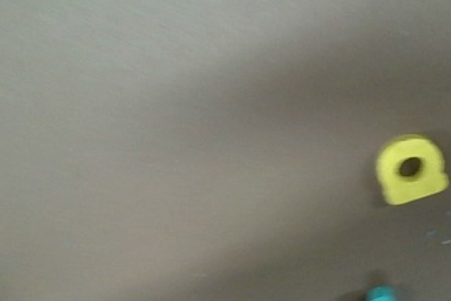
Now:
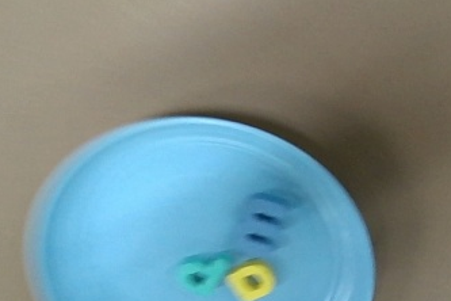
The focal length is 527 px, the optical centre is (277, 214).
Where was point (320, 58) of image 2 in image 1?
out of view
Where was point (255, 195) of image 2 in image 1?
out of view
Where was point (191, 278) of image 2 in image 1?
out of view
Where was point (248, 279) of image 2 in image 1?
out of view
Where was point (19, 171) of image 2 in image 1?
out of view
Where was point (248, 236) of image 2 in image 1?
out of view
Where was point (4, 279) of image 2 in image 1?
out of view
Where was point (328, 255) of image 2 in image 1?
out of view
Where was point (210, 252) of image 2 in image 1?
out of view
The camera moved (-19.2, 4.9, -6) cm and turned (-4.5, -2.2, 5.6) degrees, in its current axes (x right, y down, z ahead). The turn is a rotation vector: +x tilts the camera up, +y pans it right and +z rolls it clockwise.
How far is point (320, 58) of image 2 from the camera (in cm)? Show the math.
Same point in image 1: out of view, so can't triangulate
Depth ≈ 27.7 cm
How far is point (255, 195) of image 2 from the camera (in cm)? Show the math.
Same point in image 1: out of view, so can't triangulate
Depth ≈ 30.3 cm
